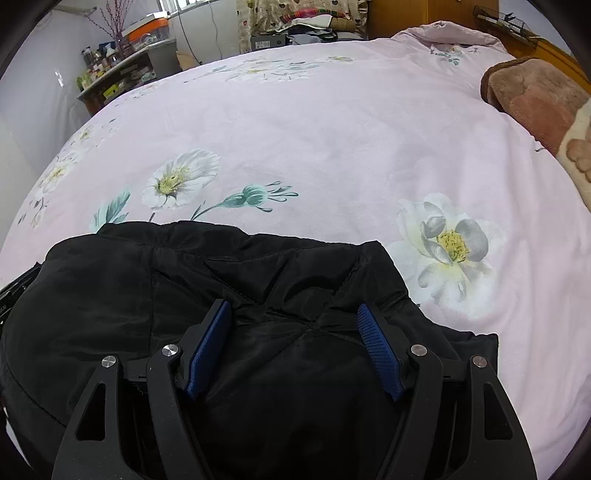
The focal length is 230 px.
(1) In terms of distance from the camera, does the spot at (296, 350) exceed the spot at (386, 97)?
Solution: No
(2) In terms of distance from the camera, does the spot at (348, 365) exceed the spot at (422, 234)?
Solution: No
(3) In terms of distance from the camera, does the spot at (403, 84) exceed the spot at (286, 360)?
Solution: Yes
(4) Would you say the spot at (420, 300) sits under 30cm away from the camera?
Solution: Yes
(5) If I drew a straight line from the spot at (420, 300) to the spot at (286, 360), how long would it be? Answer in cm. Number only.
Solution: 9.4
